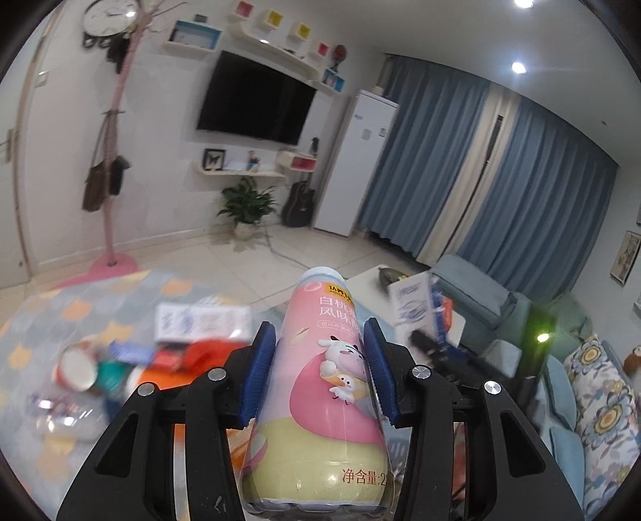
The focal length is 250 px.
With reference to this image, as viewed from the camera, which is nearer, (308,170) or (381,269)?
(381,269)

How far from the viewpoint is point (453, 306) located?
1.64 metres

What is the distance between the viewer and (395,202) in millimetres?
2793

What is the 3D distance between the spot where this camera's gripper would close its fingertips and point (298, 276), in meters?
1.82

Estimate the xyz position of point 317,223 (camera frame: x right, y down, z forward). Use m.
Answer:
(-0.033, -0.490, 2.846)

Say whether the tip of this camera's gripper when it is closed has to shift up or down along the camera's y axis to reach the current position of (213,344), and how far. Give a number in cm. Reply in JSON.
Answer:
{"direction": "down", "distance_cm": 4.4}

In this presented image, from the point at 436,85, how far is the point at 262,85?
80.93 inches

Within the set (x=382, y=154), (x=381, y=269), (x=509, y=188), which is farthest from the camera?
(x=382, y=154)

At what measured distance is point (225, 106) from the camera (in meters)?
1.42

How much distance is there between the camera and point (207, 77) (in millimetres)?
1214

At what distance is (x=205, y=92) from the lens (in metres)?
1.28

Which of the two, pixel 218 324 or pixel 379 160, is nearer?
pixel 218 324

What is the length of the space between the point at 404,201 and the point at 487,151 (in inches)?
47.27

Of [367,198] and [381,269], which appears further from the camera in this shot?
[367,198]

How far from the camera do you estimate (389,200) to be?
2.81 m

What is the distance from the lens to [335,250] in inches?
101.95

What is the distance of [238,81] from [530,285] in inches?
133.05

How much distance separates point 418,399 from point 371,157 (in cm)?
274.6

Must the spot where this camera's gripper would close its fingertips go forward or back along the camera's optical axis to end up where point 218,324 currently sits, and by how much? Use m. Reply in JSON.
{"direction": "forward", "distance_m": 0.172}

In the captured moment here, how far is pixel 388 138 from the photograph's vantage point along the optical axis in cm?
260.1

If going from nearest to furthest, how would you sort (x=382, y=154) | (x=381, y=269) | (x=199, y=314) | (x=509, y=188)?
(x=199, y=314) → (x=381, y=269) → (x=509, y=188) → (x=382, y=154)

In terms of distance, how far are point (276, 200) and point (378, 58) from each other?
2296 mm

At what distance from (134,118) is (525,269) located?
368.7 centimetres

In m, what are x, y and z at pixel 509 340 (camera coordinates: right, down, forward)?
(1.277, 0.503, 1.248)

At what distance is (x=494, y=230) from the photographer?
86.03 inches

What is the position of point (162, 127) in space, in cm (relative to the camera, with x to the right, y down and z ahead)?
(-106.0, -92.7, 120.0)

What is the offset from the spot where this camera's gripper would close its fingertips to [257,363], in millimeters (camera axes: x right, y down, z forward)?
(-22, 0, -50)
